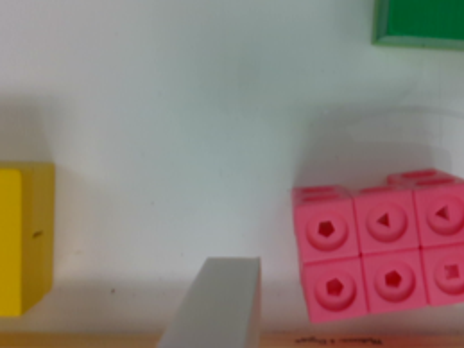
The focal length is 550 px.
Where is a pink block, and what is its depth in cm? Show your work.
Position in the image: (454, 266)
Endpoints: (450, 246), (458, 301)
Size in pixels = √((458 - 450)² + (301 - 246)²) = 56 px
Real size ≈ 1.6 cm
Depth = focal length · real size / size in pixels = 550 · 1.6 / 56 = 15.7 cm
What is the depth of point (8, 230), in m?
0.169
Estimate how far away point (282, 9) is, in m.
0.200
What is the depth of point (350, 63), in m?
0.201
